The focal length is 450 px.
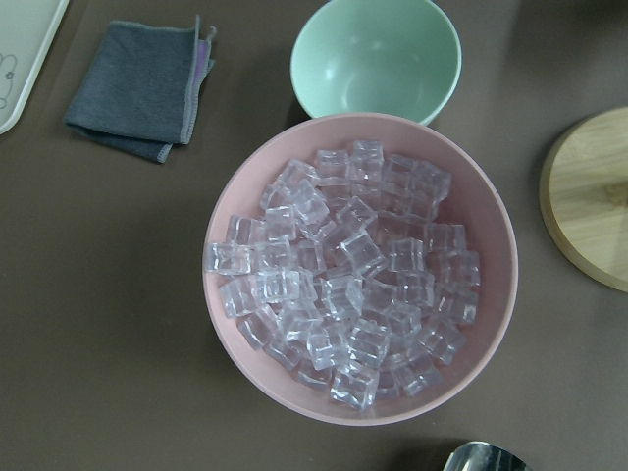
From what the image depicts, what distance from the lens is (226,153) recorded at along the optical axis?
43.3 centimetres

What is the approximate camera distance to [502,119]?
1.302 feet

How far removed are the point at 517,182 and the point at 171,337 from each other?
0.327 m

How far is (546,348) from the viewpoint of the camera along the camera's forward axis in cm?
34.7

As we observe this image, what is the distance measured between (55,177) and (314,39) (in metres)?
0.293

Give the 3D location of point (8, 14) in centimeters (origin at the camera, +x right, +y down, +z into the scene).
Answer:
(-35.7, -25.6, 52.4)

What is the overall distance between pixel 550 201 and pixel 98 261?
0.404m

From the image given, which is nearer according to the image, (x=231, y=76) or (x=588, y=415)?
(x=588, y=415)

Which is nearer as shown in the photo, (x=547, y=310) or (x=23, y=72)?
(x=547, y=310)

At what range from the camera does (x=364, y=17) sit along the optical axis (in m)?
0.408

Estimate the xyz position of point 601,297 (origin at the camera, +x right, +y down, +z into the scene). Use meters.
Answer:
(0.221, 0.049, 0.349)

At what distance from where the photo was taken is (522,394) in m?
0.343

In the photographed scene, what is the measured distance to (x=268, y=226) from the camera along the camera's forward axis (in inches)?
13.41

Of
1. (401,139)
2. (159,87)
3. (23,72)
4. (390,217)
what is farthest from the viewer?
(23,72)

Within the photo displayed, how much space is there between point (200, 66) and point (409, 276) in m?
0.292

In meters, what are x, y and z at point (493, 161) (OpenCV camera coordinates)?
(0.153, -0.063, 0.390)

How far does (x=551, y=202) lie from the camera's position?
364mm

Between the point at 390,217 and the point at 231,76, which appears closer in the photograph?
the point at 390,217

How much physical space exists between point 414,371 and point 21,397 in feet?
1.170

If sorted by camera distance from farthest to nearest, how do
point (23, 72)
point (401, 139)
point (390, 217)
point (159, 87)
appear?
point (23, 72) > point (159, 87) > point (390, 217) > point (401, 139)

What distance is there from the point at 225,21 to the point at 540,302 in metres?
0.401

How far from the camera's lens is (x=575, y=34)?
0.403 m

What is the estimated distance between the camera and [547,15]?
1.353ft
